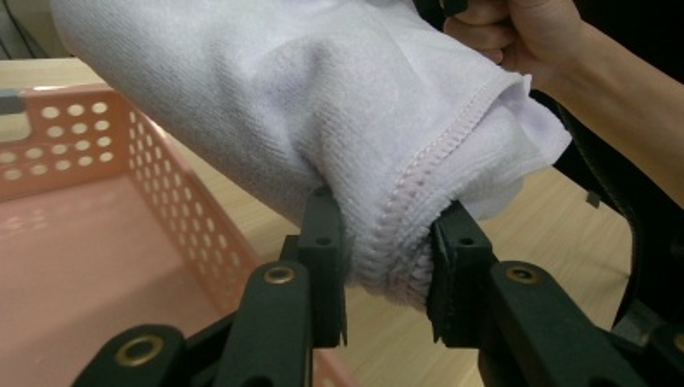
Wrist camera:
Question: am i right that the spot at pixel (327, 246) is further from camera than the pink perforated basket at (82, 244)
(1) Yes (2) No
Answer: (2) No

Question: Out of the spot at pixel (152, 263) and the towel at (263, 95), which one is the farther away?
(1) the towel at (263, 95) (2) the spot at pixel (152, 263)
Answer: (2) the spot at pixel (152, 263)

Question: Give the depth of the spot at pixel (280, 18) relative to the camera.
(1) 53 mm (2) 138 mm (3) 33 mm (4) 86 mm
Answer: (2) 138 mm

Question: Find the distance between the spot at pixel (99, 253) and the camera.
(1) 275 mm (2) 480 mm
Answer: (1) 275 mm

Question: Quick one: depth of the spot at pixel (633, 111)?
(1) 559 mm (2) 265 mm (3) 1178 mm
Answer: (2) 265 mm

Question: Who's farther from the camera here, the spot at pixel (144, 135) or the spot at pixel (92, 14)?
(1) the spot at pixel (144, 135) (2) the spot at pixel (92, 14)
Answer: (1) the spot at pixel (144, 135)

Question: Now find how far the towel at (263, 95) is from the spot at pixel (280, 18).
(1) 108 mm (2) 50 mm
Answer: (2) 50 mm

